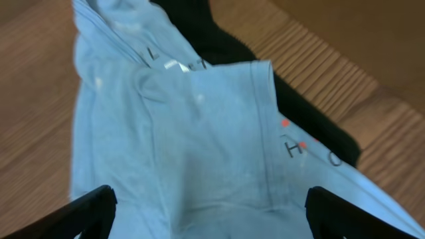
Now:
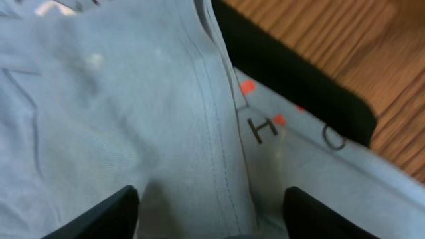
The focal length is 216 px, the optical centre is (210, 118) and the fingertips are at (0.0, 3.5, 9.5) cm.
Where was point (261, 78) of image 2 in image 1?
[293, 119]
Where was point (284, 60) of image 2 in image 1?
[305, 108]
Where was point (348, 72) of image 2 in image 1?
[346, 120]
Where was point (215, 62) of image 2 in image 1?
[271, 109]
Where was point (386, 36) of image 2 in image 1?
[370, 100]
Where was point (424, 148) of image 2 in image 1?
[390, 173]
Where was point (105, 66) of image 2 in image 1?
[205, 102]
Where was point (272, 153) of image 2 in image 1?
[298, 163]
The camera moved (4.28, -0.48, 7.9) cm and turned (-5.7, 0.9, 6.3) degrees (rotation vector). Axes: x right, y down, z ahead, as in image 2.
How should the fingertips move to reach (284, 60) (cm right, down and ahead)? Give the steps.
In image 1: (305, 108)
Lens distortion: small
Corrected for the turn = (305, 108) rotated by (5.7, -0.9, -6.3) degrees = (299, 76)
Disparity in y = 76 − 60 = 16 px
Pixels from centre = 76 − 118 = -42 px
Depth = (focal length × move down − pixels from centre × move ahead) ÷ disparity = (216 × (-0.48) − (-42) × 7.9) ÷ 16 = (-103.68 − (-331.8)) ÷ 16 = 228.12 ÷ 16 = 14.3 cm
Right of the camera = (x − centre x) × depth ÷ focal length = (284 − 210) × 14.3 ÷ 216 = 4.9 cm
Down from the camera = (y − centre y) × depth ÷ focal length = (60 − 118) × 14.3 ÷ 216 = -3.8 cm
From the fingertips = (right, down, depth) − fingertips = (4.9, -3.8, 14.3) − (0.0, 3.5, 9.5) = (4.9, -7.3, 4.8) cm
Between the fingers? no
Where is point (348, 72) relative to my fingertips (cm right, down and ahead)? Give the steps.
In image 1: (346, 120)
Lens distortion: small
Corrected for the turn = (346, 120) rotated by (5.7, -0.9, -6.3) degrees = (341, 84)
Disparity in y = 84 − 72 = 12 px
Pixels from centre = 84 − 118 = -34 px
Depth = (focal length × move down − pixels from centre × move ahead) ÷ disparity = (216 × (-0.48) − (-34) × 7.9) ÷ 12 = (-103.68 − (-268.6)) ÷ 12 = 164.92 ÷ 12 = 13.7 cm
Right of the camera = (x − centre x) × depth ÷ focal length = (348 − 210) × 13.7 ÷ 216 = 8.8 cm
Down from the camera = (y − centre y) × depth ÷ focal length = (72 − 118) × 13.7 ÷ 216 = -2.9 cm
From the fingertips = (right, down, depth) − fingertips = (8.8, -2.9, 13.7) − (0.0, 3.5, 9.5) = (8.8, -6.4, 4.2) cm
Between the fingers? no
